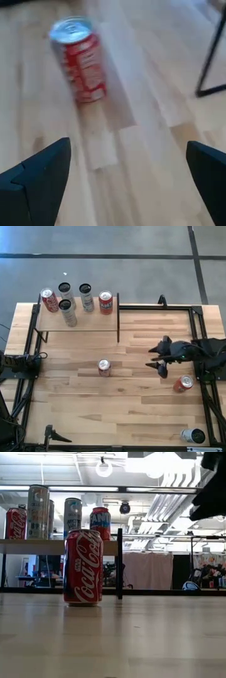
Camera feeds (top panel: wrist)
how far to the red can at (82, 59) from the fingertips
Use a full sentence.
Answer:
The red can at (82, 59) lies roughly 18.3 centimetres from the fingertips.
